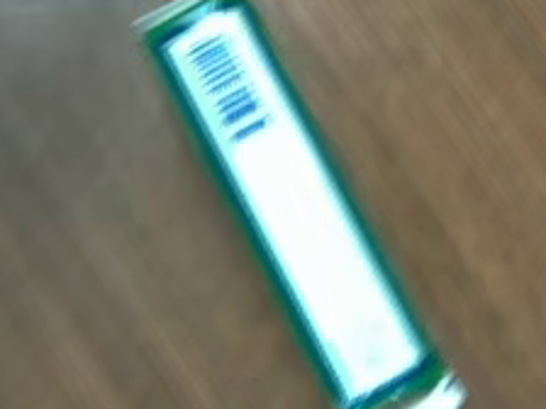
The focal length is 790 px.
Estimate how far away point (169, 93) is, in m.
0.20
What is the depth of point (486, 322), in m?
0.20
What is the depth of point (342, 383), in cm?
15.9
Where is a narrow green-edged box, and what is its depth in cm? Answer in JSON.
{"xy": [386, 376], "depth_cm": 15.8}
